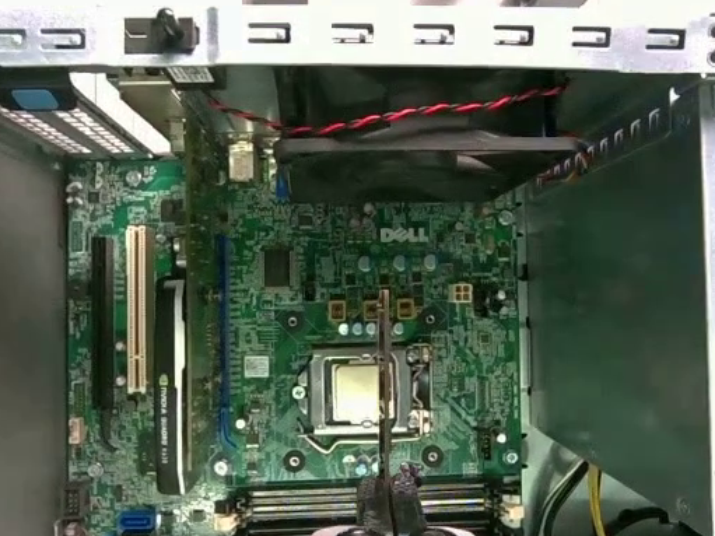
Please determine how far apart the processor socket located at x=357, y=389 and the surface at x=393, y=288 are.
5.8 cm
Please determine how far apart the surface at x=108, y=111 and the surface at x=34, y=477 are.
17.6 cm
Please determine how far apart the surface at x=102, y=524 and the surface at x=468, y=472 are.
19.7 cm
